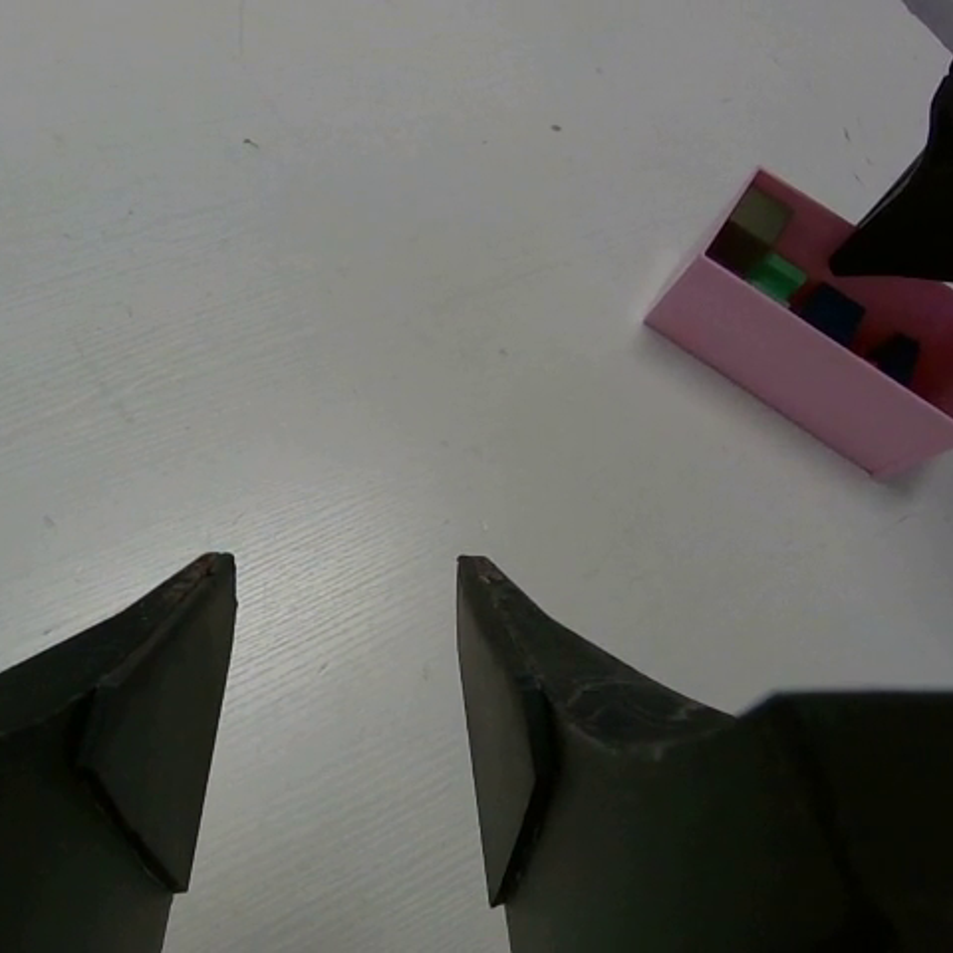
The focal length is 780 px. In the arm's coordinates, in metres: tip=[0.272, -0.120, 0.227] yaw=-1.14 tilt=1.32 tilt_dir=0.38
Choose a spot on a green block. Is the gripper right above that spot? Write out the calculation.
Green block: at (775, 276)
Where the gripper would land: (264, 724)
Error right in the picture ≈ 0.275 m
Error up in the picture ≈ 0.248 m
Picture right, in the arm's axes = (cos(yaw), sin(yaw)) = (cos(-1.14), sin(-1.14)) = (0.418, -0.909)
Picture up, in the arm's axes = (-sin(yaw), cos(yaw)) = (0.909, 0.418)
Move = error right × picture right + error up × picture up = 0.275 × (0.418, -0.909) + 0.248 × (0.909, 0.418) = (0.340, -0.146) m
Target = tip + move = (0.272, -0.120) + (0.340, -0.146) = (0.612, -0.266) m
Distance to move = √(0.340² + (-0.146)²) = 0.370 m
Lined up (within 0.02 m)? 0.370 ≥ 0.02, so no
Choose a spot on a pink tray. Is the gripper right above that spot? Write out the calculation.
Pink tray: at (890, 427)
Where the gripper would land: (264, 724)
Error right in the picture ≈ 0.326 m
Error up in the picture ≈ 0.156 m
Picture right, in the arm's axes = (cos(yaw), sin(yaw)) = (cos(-1.14), sin(-1.14)) = (0.418, -0.909)
Picture up, in the arm's axes = (-sin(yaw), cos(yaw)) = (0.909, 0.418)
Move = error right × picture right + error up × picture up = 0.326 × (0.418, -0.909) + 0.156 × (0.909, 0.418) = (0.278, -0.231) m
Target = tip + move = (0.272, -0.120) + (0.278, -0.231) = (0.550, -0.351) m
Distance to move = √(0.278² + (-0.231)²) = 0.361 m
Lined up (within 0.02 m)? 0.361 ≥ 0.02, so no
